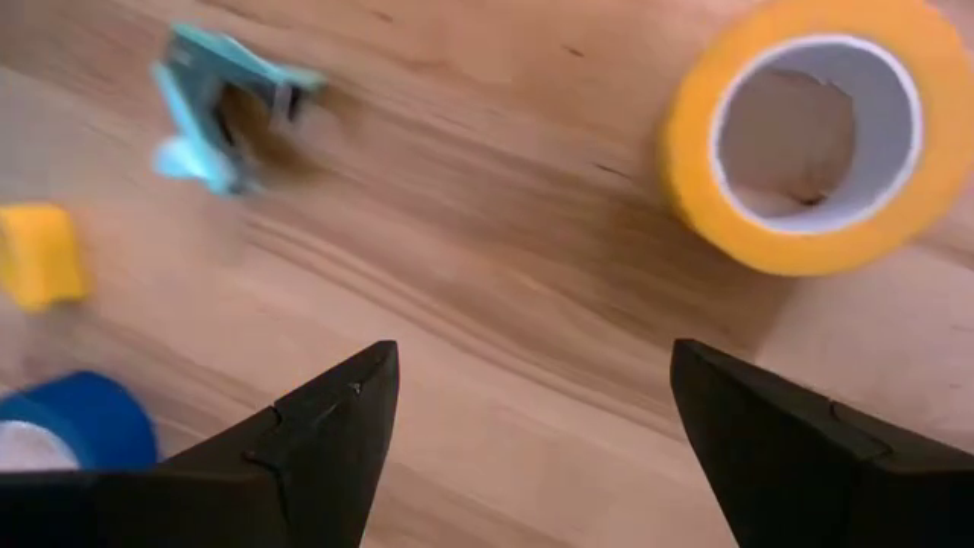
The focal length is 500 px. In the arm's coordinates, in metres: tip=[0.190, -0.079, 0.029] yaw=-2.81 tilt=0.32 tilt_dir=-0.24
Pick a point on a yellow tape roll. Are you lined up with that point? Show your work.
Yellow tape roll: at (41, 280)
Going straight down, the gripper lands at: (569, 307)
Error right in the image ~ -0.187 m
Error up in the image ~ 0.003 m
Image right, in the arm's axes = (cos(yaw), sin(yaw)) = (cos(-2.81), sin(-2.81)) = (-0.946, -0.326)
Image up, in the arm's axes = (-sin(yaw), cos(yaw)) = (0.326, -0.946)
Move = error right * image right + error up * image up = -0.187 * (-0.946, -0.326) + 0.003 * (0.326, -0.946) = (0.178, 0.058) m
New position = tip + move = (0.190, -0.079) + (0.178, 0.058) = (0.368, -0.021) m
Length of the move = sqrt(0.178**2 + 0.058**2) = 0.187 m
Lined up (within 0.02 m)? 0.187 >= 0.02, so no
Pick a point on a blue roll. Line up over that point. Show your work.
Blue roll: at (79, 405)
Going straight down, the gripper lands at: (569, 307)
Error right in the image ~ -0.182 m
Error up in the image ~ -0.046 m
Image right, in the arm's axes = (cos(yaw), sin(yaw)) = (cos(-2.81), sin(-2.81)) = (-0.946, -0.326)
Image up, in the arm's axes = (-sin(yaw), cos(yaw)) = (0.326, -0.946)
Move = error right * image right + error up * image up = -0.182 * (-0.946, -0.326) + (-0.046) * (0.326, -0.946) = (0.157, 0.103) m
New position = tip + move = (0.190, -0.079) + (0.157, 0.103) = (0.347, 0.024) m
Length of the move = sqrt(0.157**2 + 0.103**2) = 0.188 m
Lined up already (within 0.02 m)? 0.188 >= 0.02, so no
